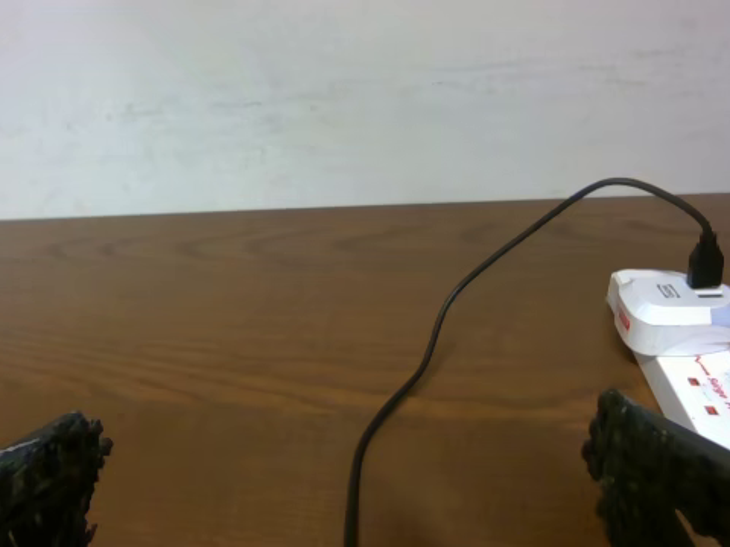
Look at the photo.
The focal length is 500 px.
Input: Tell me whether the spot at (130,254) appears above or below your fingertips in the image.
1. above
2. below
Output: 1. above
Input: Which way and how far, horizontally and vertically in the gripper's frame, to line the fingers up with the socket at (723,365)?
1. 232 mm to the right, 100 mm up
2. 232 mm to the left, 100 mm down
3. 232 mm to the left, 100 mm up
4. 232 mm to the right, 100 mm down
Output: 4. 232 mm to the right, 100 mm down
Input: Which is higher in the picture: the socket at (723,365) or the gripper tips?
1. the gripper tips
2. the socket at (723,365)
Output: 2. the socket at (723,365)
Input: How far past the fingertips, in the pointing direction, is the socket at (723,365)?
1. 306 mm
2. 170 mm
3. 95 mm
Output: 2. 170 mm
